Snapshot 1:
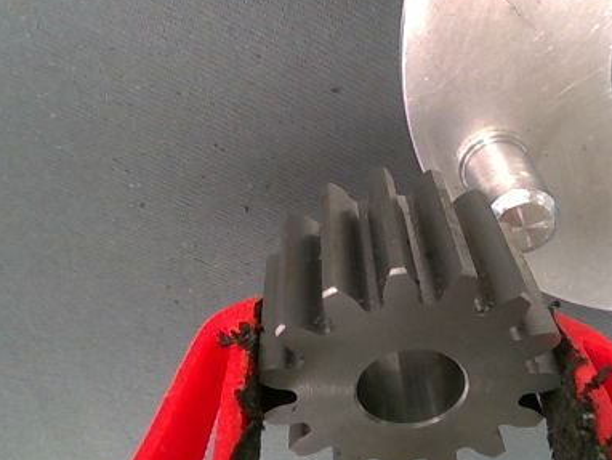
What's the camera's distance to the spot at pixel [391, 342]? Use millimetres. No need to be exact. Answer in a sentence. The spot at pixel [391, 342] lies at roughly 81 millimeters from the camera.
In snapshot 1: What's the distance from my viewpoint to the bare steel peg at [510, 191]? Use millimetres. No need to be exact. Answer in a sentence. The bare steel peg at [510, 191] appears at a camera distance of 121 millimeters.
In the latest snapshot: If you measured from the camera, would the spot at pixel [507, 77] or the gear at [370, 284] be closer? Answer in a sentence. Between the spot at pixel [507, 77] and the gear at [370, 284], the one more in the foreground is the gear at [370, 284].
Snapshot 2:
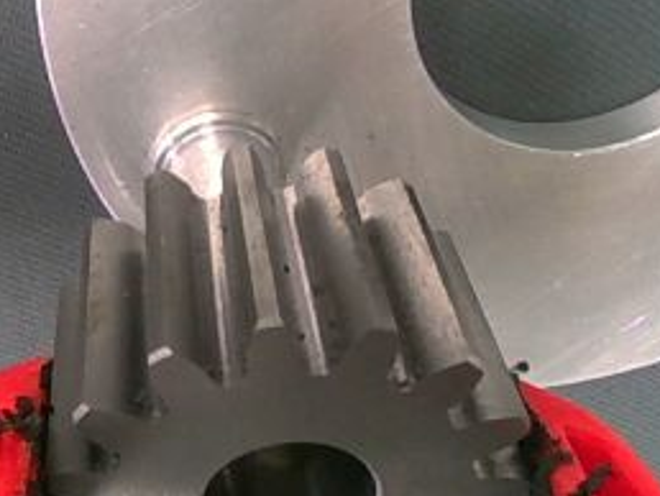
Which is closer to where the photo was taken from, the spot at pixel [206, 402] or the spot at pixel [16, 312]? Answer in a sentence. For the spot at pixel [206, 402] versus the spot at pixel [16, 312], closer to the camera is the spot at pixel [206, 402].
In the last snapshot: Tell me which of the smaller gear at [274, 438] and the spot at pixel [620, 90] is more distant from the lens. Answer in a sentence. Between the smaller gear at [274, 438] and the spot at pixel [620, 90], the one lying at greater depth is the spot at pixel [620, 90].
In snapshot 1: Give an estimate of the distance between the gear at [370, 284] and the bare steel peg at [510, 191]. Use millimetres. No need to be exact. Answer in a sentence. The Euclidean distance from the gear at [370, 284] to the bare steel peg at [510, 191] measures 53 millimeters.
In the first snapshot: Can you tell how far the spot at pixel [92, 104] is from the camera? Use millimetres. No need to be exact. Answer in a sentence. The photo places the spot at pixel [92, 104] at a depth of 143 millimeters.
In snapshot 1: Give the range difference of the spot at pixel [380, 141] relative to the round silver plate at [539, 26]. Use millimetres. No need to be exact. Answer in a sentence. The spot at pixel [380, 141] is more remote from the camera than the round silver plate at [539, 26] by 22 millimeters.
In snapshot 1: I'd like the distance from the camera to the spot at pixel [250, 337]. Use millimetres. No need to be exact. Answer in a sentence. The depth of the spot at pixel [250, 337] is 85 millimeters.
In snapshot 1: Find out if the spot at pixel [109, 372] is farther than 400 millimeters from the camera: no
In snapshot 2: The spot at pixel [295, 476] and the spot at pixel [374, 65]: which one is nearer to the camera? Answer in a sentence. Comparing how far the spot at pixel [295, 476] and the spot at pixel [374, 65] are from the camera, the nearer is the spot at pixel [295, 476].
